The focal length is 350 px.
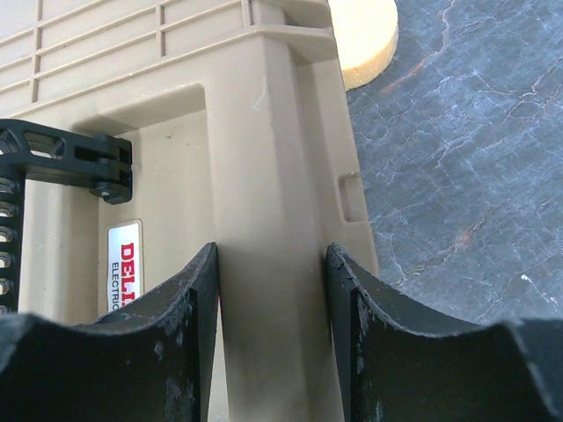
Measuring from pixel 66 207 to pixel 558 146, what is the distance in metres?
0.381

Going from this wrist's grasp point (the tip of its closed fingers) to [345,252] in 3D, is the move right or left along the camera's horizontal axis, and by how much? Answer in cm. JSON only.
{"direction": "right", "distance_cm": 2.7}

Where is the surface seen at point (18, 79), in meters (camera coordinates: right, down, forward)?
(-0.148, -0.075, 0.193)

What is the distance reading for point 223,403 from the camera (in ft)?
0.477

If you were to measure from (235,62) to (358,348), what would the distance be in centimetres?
12.3

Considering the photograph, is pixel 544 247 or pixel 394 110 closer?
pixel 544 247

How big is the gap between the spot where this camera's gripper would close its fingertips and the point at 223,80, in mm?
78

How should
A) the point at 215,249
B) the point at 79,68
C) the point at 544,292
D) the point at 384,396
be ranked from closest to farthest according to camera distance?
the point at 384,396 → the point at 215,249 → the point at 79,68 → the point at 544,292

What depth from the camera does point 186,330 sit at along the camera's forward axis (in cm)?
8.2

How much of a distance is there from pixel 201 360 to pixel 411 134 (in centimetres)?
31.1

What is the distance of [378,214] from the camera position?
0.336m

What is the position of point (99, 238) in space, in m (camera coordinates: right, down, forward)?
(-0.096, 0.014, 0.182)

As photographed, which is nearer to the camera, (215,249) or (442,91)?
(215,249)

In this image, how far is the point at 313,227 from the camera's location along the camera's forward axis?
0.138m

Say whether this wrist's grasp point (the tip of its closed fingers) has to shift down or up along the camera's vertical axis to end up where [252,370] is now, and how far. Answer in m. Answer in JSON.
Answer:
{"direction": "down", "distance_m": 0.042}

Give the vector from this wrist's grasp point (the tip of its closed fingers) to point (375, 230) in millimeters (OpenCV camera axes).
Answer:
(94, 0, 185)

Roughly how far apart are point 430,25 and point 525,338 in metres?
0.405

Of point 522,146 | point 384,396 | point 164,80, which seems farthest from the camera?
point 522,146

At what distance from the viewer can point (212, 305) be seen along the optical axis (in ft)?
0.382

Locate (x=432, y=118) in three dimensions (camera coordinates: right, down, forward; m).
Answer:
(0.150, -0.093, 0.338)

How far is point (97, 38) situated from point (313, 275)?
166 mm

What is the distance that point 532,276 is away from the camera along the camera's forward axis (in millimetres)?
289

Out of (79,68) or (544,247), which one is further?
(544,247)

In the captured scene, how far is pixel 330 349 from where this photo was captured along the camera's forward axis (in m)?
0.130

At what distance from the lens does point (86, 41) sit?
18.2 cm

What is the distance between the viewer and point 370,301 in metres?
0.086

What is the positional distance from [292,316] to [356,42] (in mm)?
302
